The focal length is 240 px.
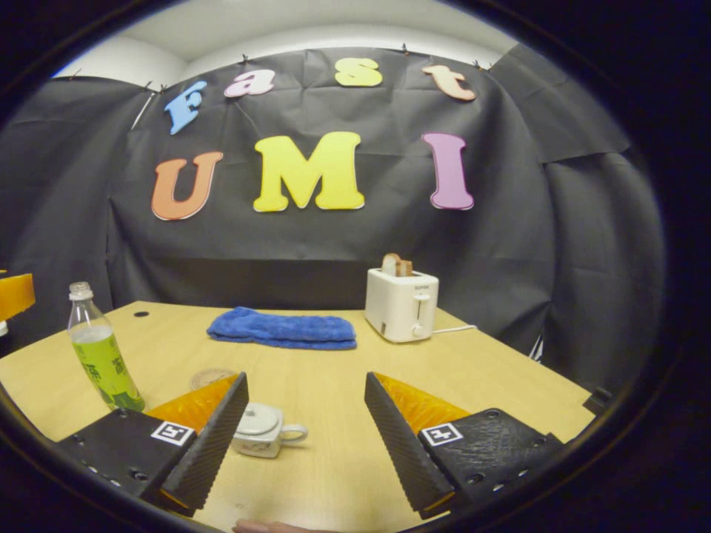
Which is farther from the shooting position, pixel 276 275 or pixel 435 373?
pixel 276 275

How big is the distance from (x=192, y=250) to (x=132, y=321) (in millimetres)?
339

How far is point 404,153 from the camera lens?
693mm

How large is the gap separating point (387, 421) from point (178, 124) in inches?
48.43

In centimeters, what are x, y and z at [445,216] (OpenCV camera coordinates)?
(28.6, -17.4, 69.4)

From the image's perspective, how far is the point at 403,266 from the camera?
0.580 meters

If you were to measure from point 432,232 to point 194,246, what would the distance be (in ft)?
2.533

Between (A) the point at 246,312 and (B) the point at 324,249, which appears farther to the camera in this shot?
(B) the point at 324,249

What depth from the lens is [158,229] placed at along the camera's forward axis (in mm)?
630

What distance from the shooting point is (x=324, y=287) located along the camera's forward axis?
0.708 meters

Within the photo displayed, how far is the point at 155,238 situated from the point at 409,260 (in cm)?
88.6

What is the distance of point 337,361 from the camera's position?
0.417 meters

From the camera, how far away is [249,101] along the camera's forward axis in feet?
2.181

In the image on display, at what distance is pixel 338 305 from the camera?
72.0 cm

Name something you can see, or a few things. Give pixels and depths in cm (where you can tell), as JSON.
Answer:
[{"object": "coaster", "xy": [209, 378]}, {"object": "bottle", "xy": [103, 352]}, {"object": "small white teapot", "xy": [261, 430], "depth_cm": 15.1}]

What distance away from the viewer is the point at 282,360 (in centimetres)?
40.0

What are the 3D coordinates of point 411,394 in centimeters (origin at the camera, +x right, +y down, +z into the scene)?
(3.4, 7.8, 11.1)

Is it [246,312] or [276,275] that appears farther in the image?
[276,275]
